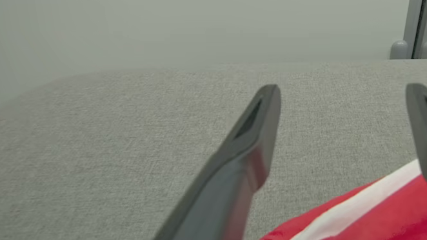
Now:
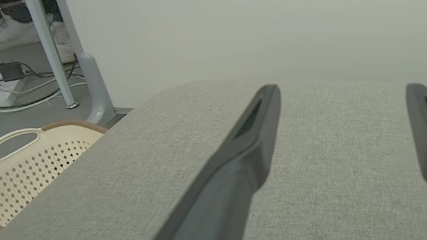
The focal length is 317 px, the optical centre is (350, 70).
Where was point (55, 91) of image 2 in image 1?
out of view
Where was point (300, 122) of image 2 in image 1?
[195, 120]
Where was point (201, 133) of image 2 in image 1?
[58, 147]
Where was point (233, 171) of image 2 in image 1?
on the gripper
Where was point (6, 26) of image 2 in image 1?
out of view
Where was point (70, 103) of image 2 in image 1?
out of view
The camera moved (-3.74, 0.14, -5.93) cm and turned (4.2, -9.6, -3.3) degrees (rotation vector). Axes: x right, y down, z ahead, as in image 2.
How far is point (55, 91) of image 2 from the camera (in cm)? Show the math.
In image 1: out of view, so can't triangulate
Estimated depth ≈ 111.3 cm
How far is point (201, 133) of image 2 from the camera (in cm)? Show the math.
In image 1: (58, 147)
Lens distortion: too large to triangulate
Estimated depth ≈ 34.2 cm
